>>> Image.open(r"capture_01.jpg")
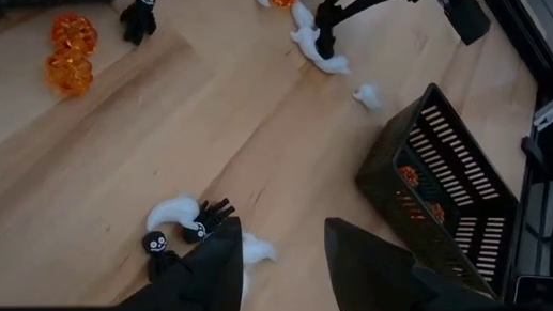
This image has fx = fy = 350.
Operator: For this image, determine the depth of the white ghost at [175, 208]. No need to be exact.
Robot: 19 cm
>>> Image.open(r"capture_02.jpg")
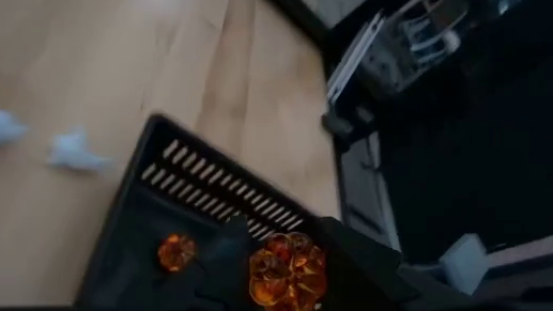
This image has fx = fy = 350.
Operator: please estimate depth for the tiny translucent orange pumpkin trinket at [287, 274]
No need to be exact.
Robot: 9 cm
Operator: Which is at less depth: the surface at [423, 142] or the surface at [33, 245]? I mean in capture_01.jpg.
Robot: the surface at [33, 245]
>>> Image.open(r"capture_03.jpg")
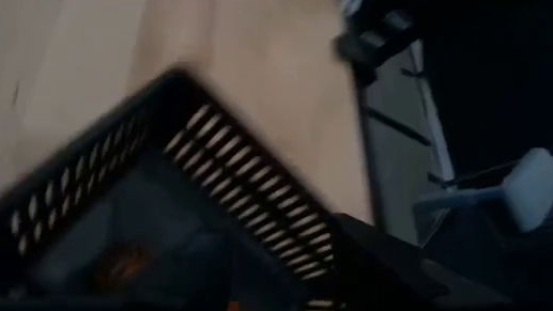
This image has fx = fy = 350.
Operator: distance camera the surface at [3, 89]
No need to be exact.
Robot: 16 cm
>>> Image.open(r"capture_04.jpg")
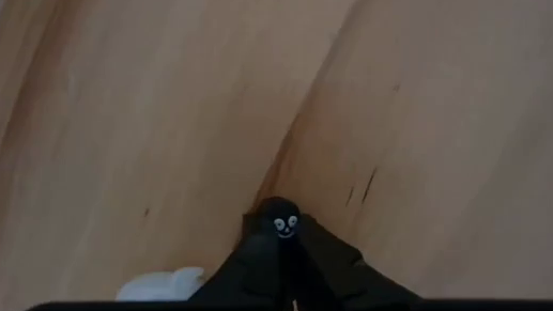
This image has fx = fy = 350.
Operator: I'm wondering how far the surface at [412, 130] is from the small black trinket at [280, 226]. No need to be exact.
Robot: 5 cm
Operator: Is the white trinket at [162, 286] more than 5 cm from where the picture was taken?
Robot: yes
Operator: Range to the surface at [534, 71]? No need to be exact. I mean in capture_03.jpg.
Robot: 210 cm
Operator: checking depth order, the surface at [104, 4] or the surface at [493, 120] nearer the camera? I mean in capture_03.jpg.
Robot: the surface at [104, 4]
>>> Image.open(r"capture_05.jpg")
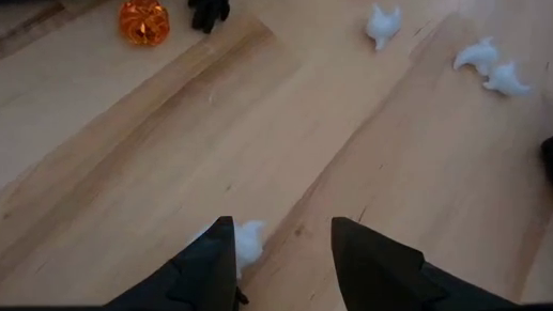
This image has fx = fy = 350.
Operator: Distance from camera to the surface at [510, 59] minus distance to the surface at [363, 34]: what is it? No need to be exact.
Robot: 5 cm
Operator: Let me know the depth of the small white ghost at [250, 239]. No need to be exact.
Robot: 15 cm
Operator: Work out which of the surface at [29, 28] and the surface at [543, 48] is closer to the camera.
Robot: the surface at [29, 28]
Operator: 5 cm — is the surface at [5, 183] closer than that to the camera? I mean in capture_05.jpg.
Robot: no
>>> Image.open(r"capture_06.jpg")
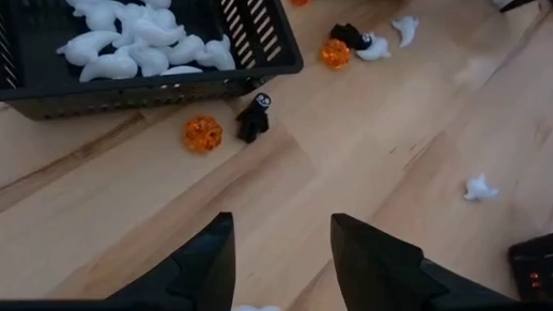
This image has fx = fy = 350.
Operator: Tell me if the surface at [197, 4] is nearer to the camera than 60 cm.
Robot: yes
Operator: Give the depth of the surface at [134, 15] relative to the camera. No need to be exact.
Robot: 21 cm
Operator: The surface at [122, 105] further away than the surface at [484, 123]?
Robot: no
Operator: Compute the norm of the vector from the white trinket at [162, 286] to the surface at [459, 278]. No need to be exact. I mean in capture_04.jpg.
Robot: 9 cm
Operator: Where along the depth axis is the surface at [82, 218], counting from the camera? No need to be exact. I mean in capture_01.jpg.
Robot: 17 cm
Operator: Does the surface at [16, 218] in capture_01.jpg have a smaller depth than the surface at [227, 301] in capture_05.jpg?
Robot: no
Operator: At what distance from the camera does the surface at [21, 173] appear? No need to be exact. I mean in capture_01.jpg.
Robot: 16 cm
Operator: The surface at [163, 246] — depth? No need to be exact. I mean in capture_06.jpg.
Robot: 18 cm
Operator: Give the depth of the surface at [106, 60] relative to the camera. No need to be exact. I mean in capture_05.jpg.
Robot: 16 cm
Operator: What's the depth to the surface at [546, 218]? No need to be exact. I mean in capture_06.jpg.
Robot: 34 cm
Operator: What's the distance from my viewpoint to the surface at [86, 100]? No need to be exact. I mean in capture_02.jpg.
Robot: 22 cm
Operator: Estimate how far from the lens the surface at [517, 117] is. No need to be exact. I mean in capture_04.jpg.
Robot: 10 cm
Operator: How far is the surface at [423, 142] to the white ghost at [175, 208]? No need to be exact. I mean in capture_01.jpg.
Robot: 25 cm
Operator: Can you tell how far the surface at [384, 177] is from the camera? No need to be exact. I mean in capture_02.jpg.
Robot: 265 cm
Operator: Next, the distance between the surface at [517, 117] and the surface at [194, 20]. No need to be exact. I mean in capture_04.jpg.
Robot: 10 cm
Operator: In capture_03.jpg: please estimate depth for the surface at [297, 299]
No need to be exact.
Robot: 20 cm
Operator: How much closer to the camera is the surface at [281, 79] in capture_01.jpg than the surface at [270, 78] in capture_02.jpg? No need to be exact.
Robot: 15 cm
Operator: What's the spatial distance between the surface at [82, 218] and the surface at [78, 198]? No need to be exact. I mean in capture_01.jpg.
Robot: 1 cm
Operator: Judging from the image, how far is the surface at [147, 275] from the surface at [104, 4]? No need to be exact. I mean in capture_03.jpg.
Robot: 21 cm
